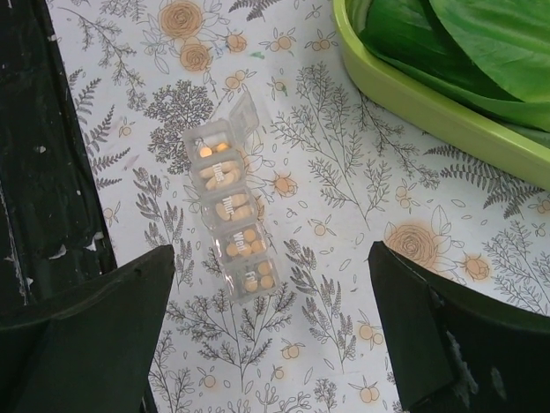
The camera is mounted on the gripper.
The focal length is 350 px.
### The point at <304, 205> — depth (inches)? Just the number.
11.5

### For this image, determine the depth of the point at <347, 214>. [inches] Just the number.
11.4

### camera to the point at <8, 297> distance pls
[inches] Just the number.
10.9

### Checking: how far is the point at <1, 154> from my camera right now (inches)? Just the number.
11.7

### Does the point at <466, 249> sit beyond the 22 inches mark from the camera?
no

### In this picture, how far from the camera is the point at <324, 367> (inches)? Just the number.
10.7

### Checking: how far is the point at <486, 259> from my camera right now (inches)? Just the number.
11.2

